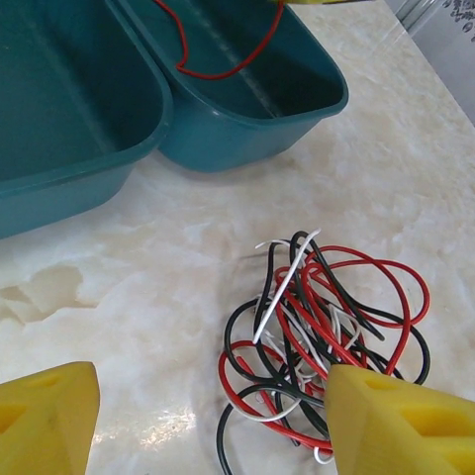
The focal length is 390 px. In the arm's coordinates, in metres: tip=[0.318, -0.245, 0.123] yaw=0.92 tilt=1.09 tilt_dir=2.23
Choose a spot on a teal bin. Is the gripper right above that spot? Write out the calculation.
Teal bin: pixel (237, 121)
Where the gripper would land: (105, 432)
Error right in the image ≈ 0.031 m
Error up in the image ≈ 0.147 m
Image right, in the arm's axes = (cos(yaw), sin(yaw)) = (cos(0.92), sin(0.92)) = (0.606, 0.796)
Image up, in the arm's axes = (-sin(yaw), cos(yaw)) = (-0.796, 0.606)
Move = error right × image right + error up × image up = 0.031 × (0.606, 0.796) + 0.147 × (-0.796, 0.606) = (-0.098, 0.114) m
Target = tip + move = (0.318, -0.245) + (-0.098, 0.114) = (0.220, -0.131) m
Distance to move = √((-0.098)² + 0.114²) = 0.150 m
Lined up (within 0.02 m)? 0.150 ≥ 0.02, so no
